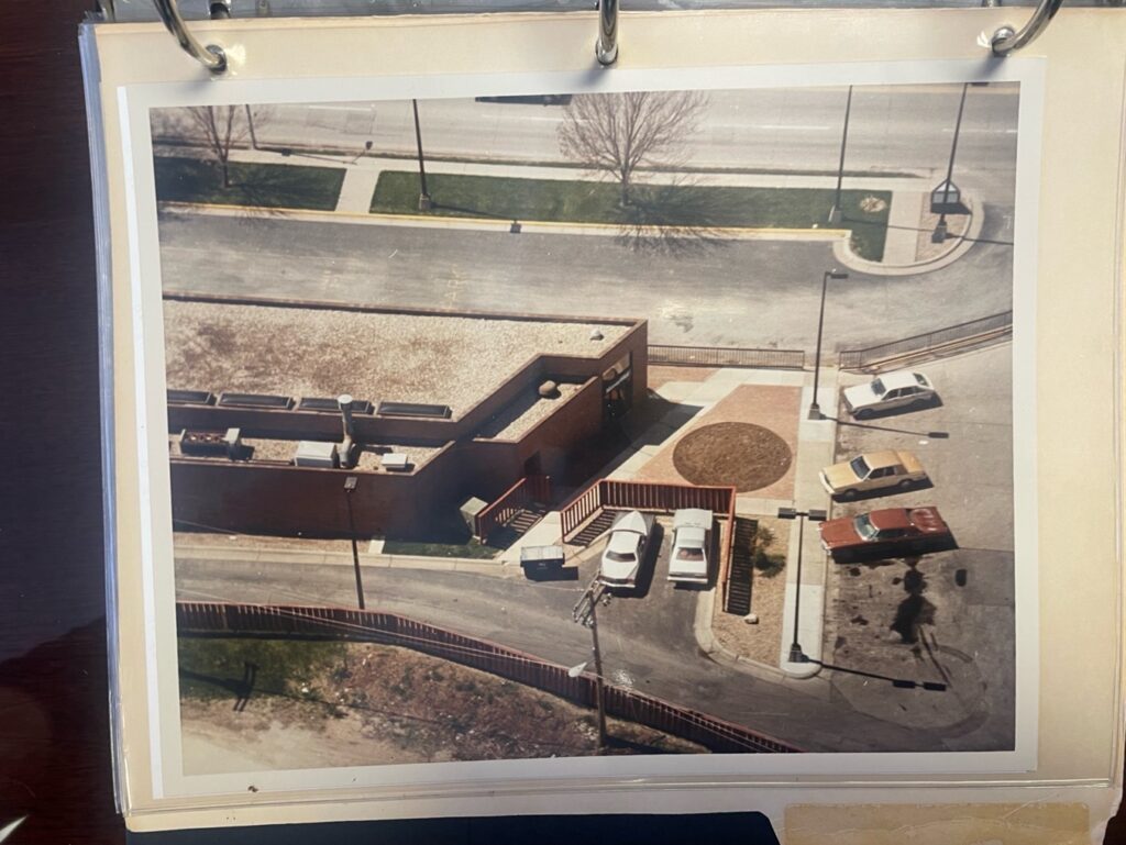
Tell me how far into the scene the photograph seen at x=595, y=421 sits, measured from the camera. 39.0 centimeters
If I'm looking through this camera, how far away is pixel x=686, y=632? 38.8 centimeters
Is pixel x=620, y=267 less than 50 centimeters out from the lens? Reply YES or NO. YES
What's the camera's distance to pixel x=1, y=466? 39.4 centimeters
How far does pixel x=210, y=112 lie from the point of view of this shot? 38.2 centimeters
